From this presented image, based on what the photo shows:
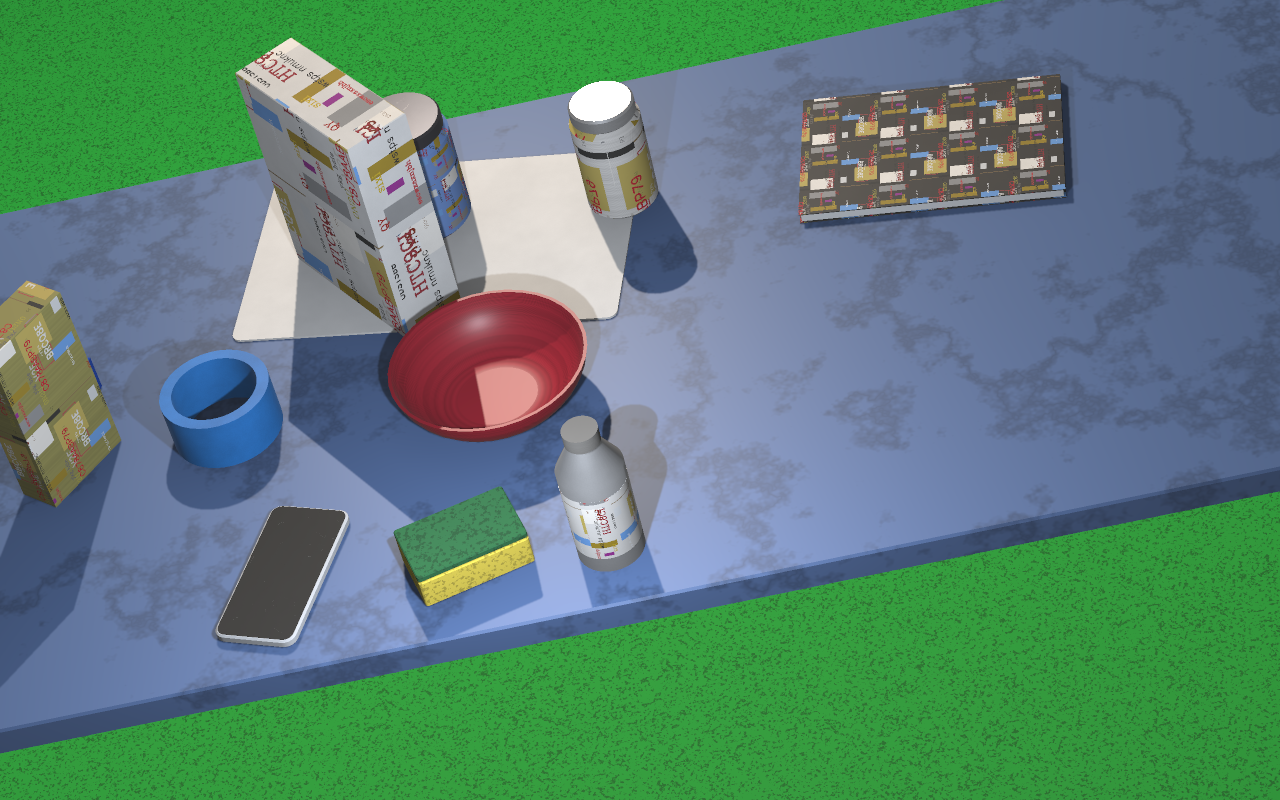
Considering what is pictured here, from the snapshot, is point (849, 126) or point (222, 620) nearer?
point (222, 620)

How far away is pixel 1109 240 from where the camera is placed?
2.774 metres

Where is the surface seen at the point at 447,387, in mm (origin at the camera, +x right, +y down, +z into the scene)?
(-166, -11, 2786)

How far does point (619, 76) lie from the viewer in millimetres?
4557

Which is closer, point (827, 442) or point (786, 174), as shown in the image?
point (827, 442)

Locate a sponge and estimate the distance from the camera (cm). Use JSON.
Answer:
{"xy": [464, 545], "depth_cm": 260.2}

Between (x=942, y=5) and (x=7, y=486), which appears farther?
(x=942, y=5)

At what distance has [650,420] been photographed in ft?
8.919

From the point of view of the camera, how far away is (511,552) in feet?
8.553

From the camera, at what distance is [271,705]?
381.3 cm

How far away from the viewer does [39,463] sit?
2741 mm

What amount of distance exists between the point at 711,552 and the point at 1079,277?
1.373ft

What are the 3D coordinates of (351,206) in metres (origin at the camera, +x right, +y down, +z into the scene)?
(-0.247, -0.166, 2.765)

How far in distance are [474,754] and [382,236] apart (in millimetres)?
1082

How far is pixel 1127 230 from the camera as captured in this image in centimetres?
277.9

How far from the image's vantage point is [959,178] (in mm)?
2853

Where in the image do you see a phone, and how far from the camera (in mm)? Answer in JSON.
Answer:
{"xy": [282, 576], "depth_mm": 2654}

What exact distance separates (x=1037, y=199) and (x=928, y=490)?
1.167ft

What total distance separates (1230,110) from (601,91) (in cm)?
55.9
